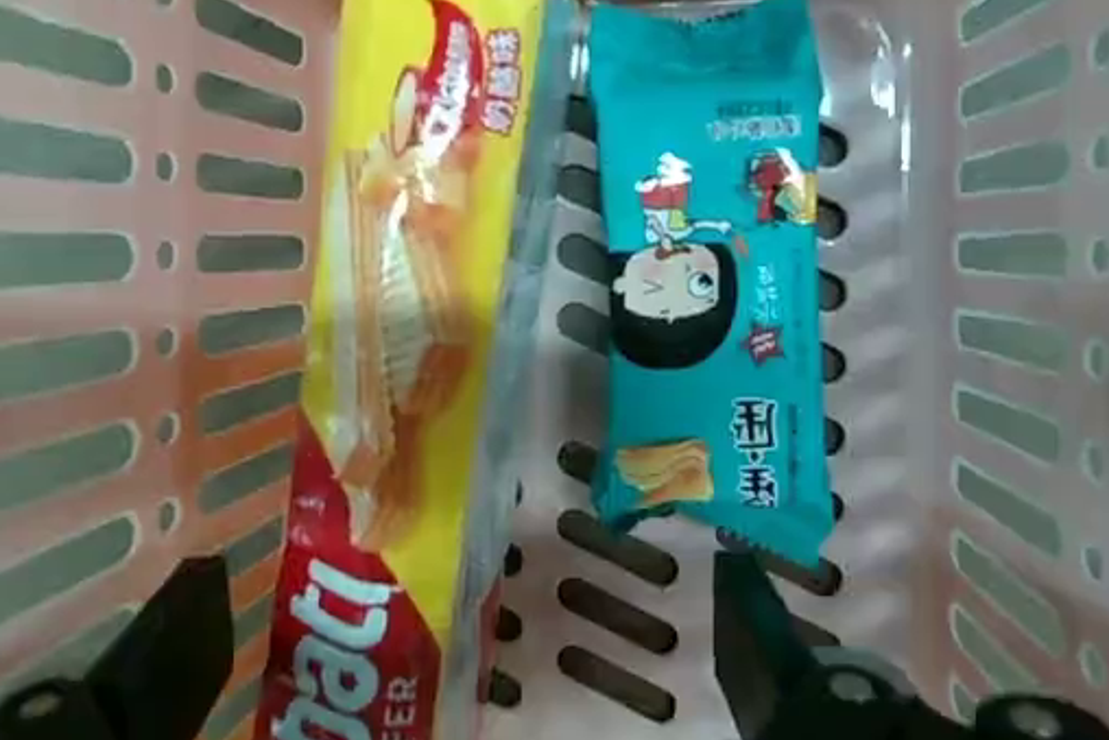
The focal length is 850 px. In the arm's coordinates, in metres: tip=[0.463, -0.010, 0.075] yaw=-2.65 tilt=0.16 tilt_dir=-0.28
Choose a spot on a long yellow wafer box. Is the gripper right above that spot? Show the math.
Long yellow wafer box: at (450, 60)
Where the gripper would land: (478, 561)
Offset right in the picture ≈ 0.001 m
Offset up in the picture ≈ 0.087 m
Picture right, in the arm's axes = (cos(yaw), sin(yaw)) = (cos(-2.65), sin(-2.65)) = (-0.882, -0.472)
Picture up, in the arm's axes = (-sin(yaw), cos(yaw)) = (0.472, -0.882)
Move = offset right * picture right + offset up * picture up = 0.001 * (-0.882, -0.472) + 0.087 * (0.472, -0.882) = (0.040, -0.077) m
New position = tip + move = (0.463, -0.010) + (0.040, -0.077) = (0.503, -0.087) m
Distance to move = sqrt(0.040^2 + (-0.077)^2) = 0.087 m
Lined up (within 0.02 m)? 0.087 >= 0.02, so no
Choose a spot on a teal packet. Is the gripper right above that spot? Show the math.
Teal packet: at (708, 103)
Where the gripper would land: (478, 561)
Offset right in the picture ≈ 0.046 m
Offset up in the picture ≈ 0.090 m
Picture right, in the arm's axes = (cos(yaw), sin(yaw)) = (cos(-2.65), sin(-2.65)) = (-0.882, -0.472)
Picture up, in the arm's axes = (-sin(yaw), cos(yaw)) = (0.472, -0.882)
Move = offset right * picture right + offset up * picture up = 0.046 * (-0.882, -0.472) + 0.090 * (0.472, -0.882) = (0.002, -0.101) m
New position = tip + move = (0.463, -0.010) + (0.002, -0.101) = (0.465, -0.111) m
Distance to move = sqrt(0.002^2 + (-0.101)^2) = 0.101 m
Lined up (within 0.02 m)? 0.101 >= 0.02, so no
